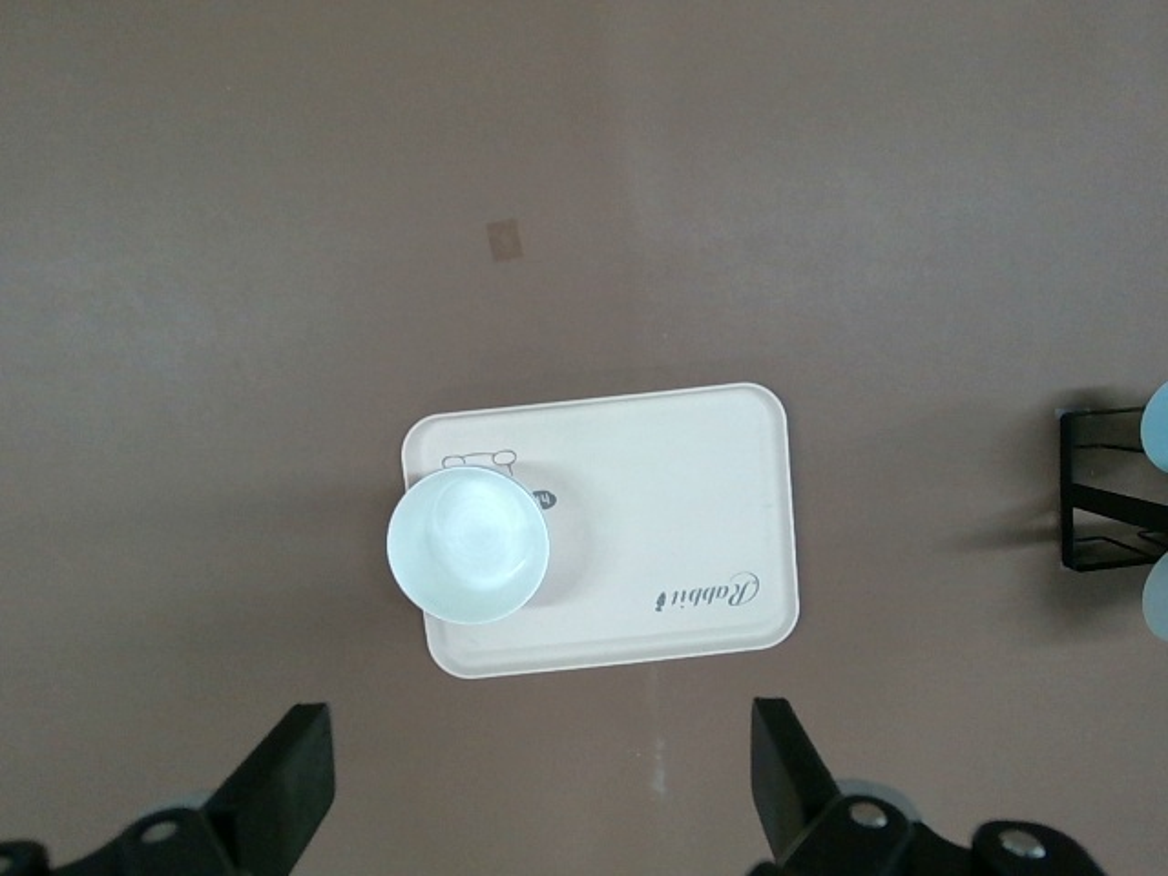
Prompt: I want to know how far the cup near <468, 546> is from the camera.
[A] 39.4 inches [B] 70.3 inches [C] 22.0 inches
Response: C

Prompt: I want to know how far the tray is from the camera.
[A] 11.7 inches [B] 22.4 inches
Response: B

Prompt: How wide is the cup near <468, 546>, for grasping purposes?
[A] 4.6 inches [B] 8.8 inches
Response: A

